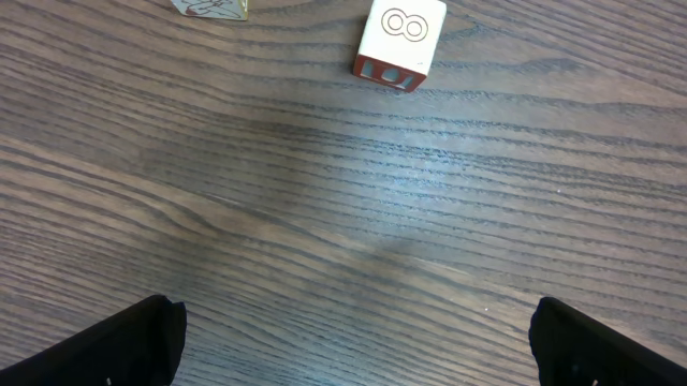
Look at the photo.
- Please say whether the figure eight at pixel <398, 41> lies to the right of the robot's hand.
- Yes.
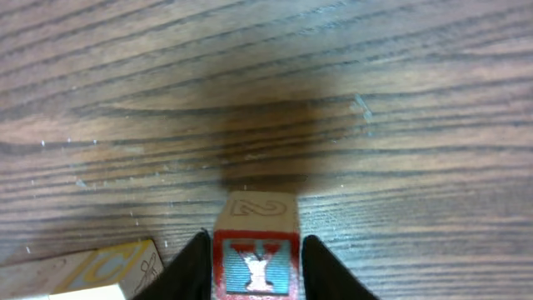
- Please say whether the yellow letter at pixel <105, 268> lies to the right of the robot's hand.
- No.
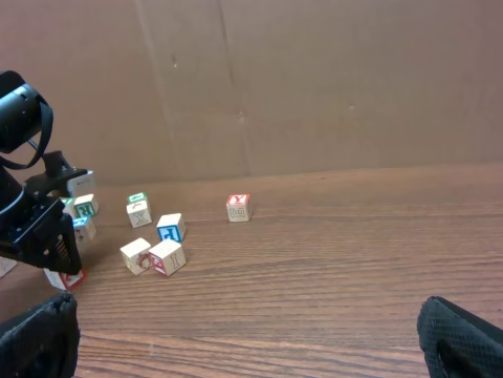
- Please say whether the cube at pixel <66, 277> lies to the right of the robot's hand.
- No.
